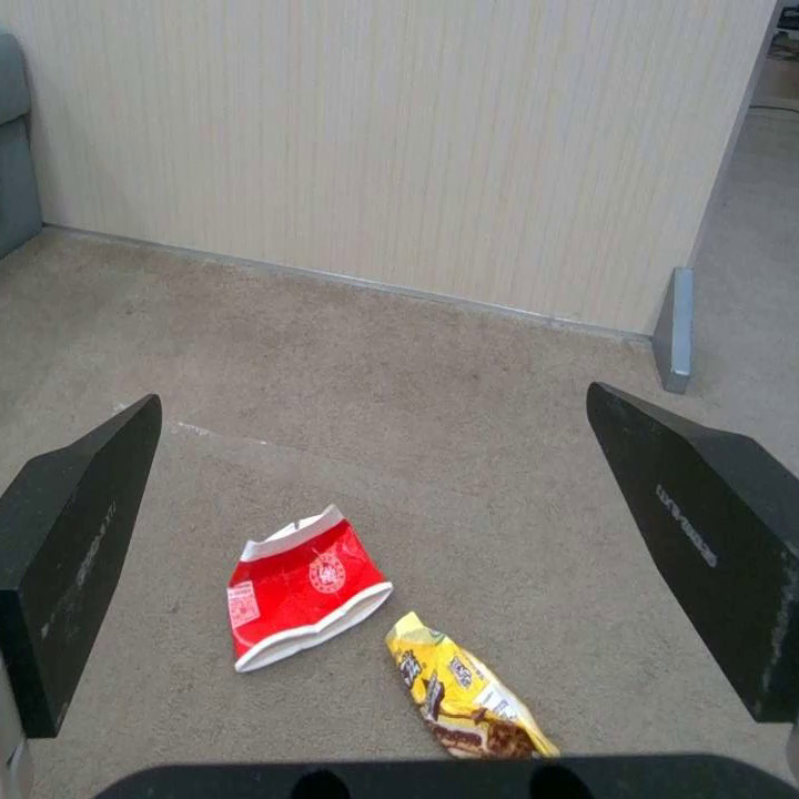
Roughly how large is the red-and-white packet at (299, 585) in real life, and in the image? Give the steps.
Physical size ≈ 15.4 cm
Edges: (229, 616), (368, 555)
Apparent size = √((368 − 229)² + (616 − 555)²) = 152 px
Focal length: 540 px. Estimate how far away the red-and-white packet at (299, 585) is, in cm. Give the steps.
Distance from the camera = focal length × physical size / apparent size = 540 × 15.4 / 152 = 54.7 cm
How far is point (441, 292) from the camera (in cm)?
105.6
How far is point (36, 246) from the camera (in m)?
1.09
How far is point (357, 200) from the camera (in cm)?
101.3
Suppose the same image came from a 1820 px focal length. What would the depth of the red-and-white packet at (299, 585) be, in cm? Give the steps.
Distance from the camera = focal length × physical size / apparent size = 1820 × 15.4 / 152 = 184.4 cm
